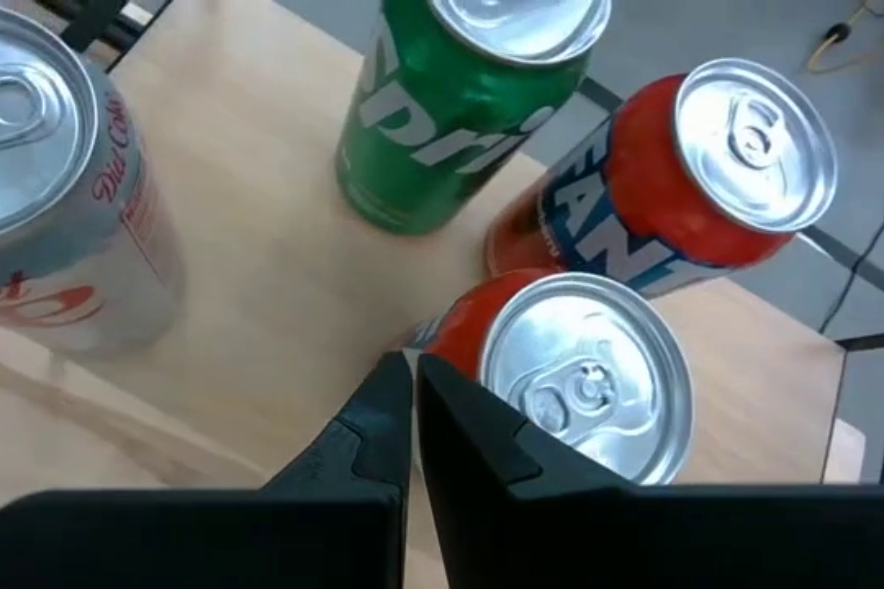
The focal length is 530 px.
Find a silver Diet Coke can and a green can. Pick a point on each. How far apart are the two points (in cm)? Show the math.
Silver Diet Coke can: pixel (10, 223), depth ≈ 10.2 cm
Green can: pixel (477, 62), depth ≈ 14.1 cm
Difference across the image ≈ 10.9 cm
Depth difference = 14.1 − 10.2 = 3.9 cm
Straight-line distance = √(difference across the image² + depth difference²) = √(10.9² + 3.9²) = 11.6 cm
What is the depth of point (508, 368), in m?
0.115
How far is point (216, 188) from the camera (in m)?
0.239
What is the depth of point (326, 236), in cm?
24.4
